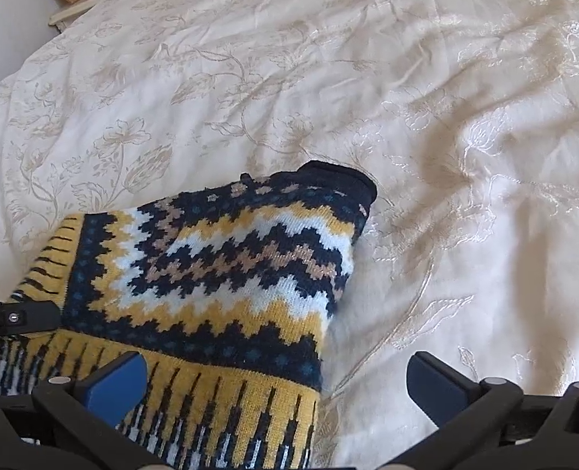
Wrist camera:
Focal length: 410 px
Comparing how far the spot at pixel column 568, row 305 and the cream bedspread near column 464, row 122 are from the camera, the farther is the cream bedspread near column 464, row 122.
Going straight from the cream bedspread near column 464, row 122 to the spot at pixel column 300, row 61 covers 21 centimetres.
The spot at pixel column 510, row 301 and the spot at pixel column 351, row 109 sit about 23 centimetres from each other.
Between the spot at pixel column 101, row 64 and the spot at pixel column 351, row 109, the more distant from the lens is the spot at pixel column 101, row 64.
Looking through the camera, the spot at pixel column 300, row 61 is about 44 centimetres away.
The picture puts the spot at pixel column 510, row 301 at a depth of 22 centimetres.
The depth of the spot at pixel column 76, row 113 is 49 centimetres.
